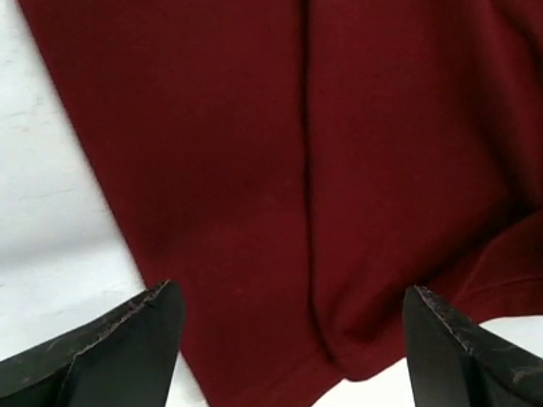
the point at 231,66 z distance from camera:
18.2 cm
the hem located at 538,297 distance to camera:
23.5 cm
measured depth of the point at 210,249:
20.4 cm
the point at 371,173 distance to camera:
20.5 cm
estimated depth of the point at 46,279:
19.9 cm
